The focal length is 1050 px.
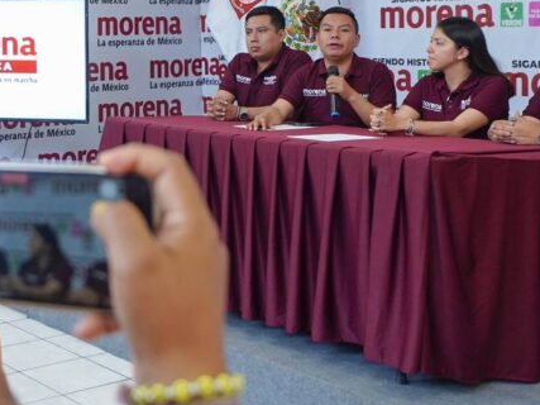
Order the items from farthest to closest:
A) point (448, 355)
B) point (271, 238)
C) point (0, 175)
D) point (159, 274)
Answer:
point (271, 238), point (448, 355), point (0, 175), point (159, 274)

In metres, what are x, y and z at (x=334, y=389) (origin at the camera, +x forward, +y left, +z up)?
(3.03, -0.18, -0.53)

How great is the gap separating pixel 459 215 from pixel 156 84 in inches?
156

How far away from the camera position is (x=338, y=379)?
3.11 m

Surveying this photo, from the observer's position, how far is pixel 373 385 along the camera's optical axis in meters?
3.06

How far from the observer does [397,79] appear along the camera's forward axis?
220 inches

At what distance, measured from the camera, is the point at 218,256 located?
585 millimetres

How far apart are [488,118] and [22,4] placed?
7.60ft

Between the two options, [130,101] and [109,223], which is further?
[130,101]

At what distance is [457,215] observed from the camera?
9.55ft

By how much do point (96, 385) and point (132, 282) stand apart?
10.0 ft

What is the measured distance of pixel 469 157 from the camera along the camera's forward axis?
292 centimetres

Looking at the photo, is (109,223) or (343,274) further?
(343,274)

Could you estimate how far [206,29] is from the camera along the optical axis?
6722 millimetres

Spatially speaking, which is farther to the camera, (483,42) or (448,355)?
(483,42)

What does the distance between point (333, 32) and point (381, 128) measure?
0.98 m

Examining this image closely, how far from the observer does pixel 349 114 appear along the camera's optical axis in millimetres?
4751

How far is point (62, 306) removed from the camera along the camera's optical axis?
68 cm

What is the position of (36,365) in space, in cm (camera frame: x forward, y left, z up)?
(373, 84, -58)

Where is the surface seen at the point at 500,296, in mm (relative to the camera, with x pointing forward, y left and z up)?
(3007, -642, -261)

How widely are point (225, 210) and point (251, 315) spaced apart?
0.38 meters

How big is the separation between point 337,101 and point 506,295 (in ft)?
6.25

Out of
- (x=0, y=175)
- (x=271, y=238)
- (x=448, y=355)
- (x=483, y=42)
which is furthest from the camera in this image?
(x=483, y=42)
